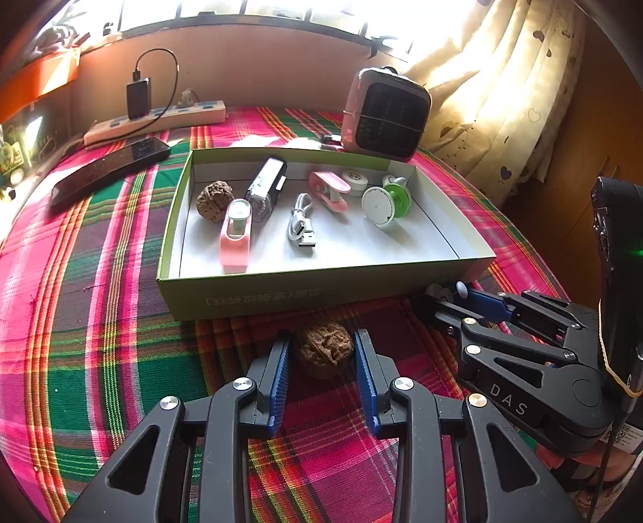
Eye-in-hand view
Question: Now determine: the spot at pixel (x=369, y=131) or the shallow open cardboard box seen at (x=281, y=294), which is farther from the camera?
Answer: spot at pixel (x=369, y=131)

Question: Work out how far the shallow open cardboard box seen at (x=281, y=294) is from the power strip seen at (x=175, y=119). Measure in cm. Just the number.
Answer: 35.4

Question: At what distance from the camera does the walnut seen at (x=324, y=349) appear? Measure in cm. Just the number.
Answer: 10.4

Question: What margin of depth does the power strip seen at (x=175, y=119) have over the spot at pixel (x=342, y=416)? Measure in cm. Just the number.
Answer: 16.9

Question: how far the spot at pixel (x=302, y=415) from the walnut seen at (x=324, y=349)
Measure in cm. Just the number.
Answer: 3.6

